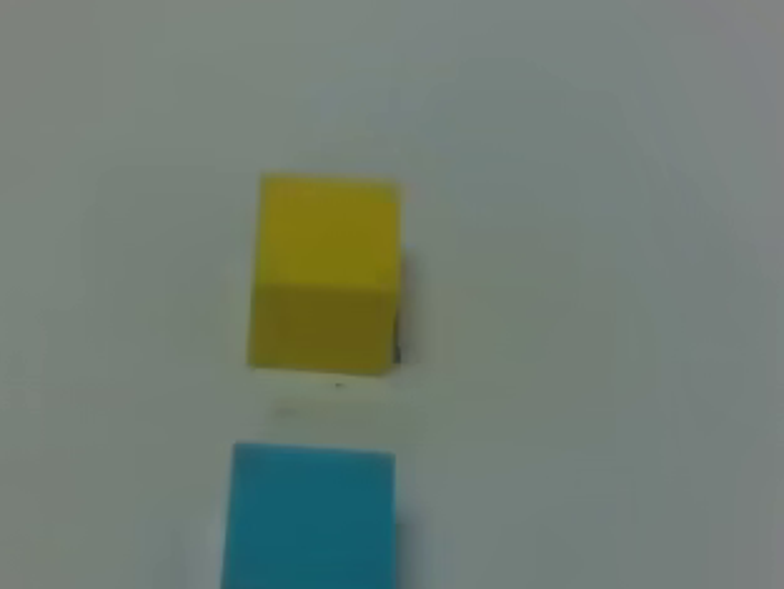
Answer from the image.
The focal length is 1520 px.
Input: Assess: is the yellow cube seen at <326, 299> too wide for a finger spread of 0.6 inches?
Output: Yep.
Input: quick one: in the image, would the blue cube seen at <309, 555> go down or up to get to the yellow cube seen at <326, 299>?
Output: Up.
